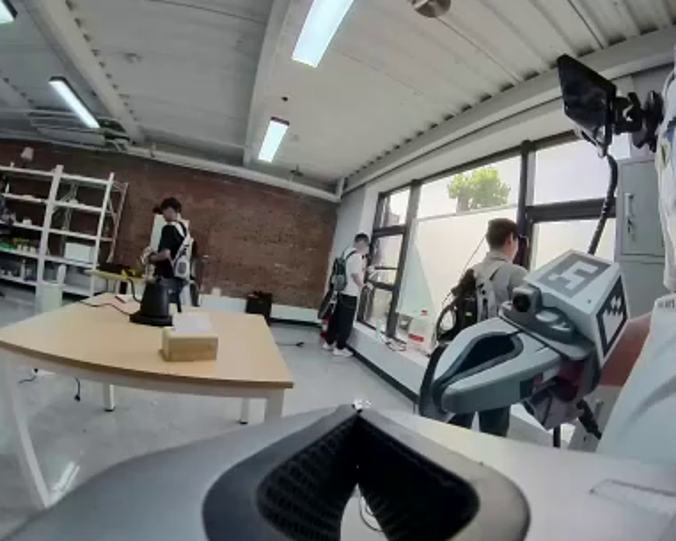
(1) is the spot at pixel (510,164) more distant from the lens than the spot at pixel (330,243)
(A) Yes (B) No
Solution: B
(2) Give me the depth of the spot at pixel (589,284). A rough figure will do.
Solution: 0.2 metres
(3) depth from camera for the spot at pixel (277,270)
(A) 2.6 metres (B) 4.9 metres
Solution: B
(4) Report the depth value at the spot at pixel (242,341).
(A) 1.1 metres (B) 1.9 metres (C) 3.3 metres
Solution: A
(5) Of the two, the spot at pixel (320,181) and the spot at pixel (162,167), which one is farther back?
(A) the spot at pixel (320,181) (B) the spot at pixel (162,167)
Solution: A
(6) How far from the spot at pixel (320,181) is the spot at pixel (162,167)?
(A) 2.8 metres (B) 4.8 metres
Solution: A
